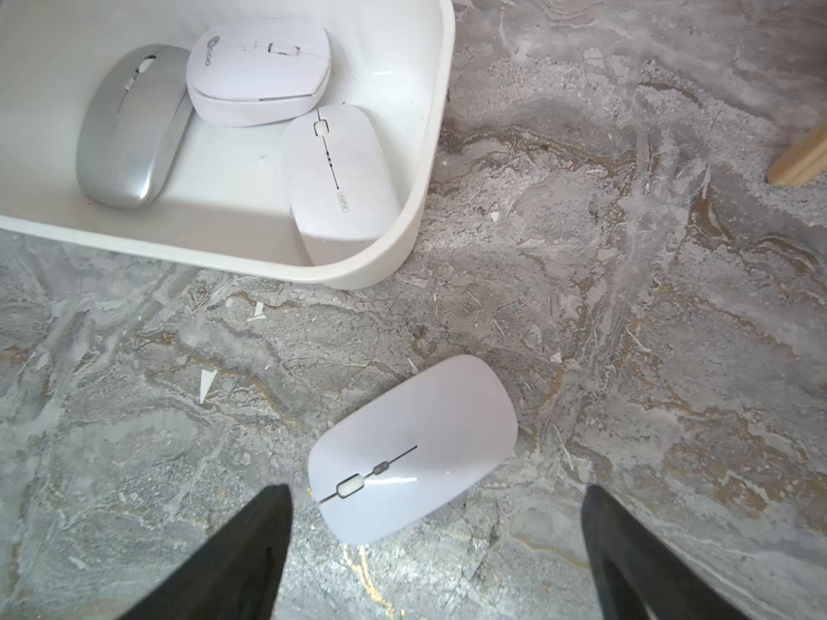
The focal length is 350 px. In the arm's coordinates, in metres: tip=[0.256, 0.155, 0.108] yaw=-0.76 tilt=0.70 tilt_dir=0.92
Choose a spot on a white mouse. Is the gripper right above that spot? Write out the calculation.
White mouse: pixel (416, 446)
Where the gripper would land: (452, 454)
Offset right in the picture ≈ -0.018 m
Offset up in the picture ≈ 0.003 m
Picture right, in the arm's axes = (cos(yaw), sin(yaw)) = (cos(-0.76), sin(-0.76)) = (0.725, -0.689)
Picture up, in the arm's axes = (-sin(yaw), cos(yaw)) = (0.689, 0.725)
Move = offset right · picture right + offset up · picture up = -0.018 · (0.725, -0.689) + 0.003 · (0.689, 0.725) = (-0.011, 0.015) m
Goal = tip + move = (0.256, 0.155) + (-0.011, 0.015) = (0.245, 0.170) m
Distance to move = √((-0.011)² + 0.015²) = 0.019 m
Lined up (within 0.02 m)? 0.019 < 0.02, so yes
